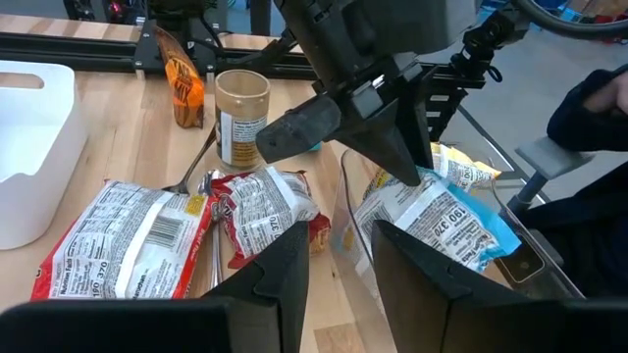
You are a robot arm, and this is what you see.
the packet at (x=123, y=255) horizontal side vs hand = left
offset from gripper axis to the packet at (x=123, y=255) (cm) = left: 16, down: 9
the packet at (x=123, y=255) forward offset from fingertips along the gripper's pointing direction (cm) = 12
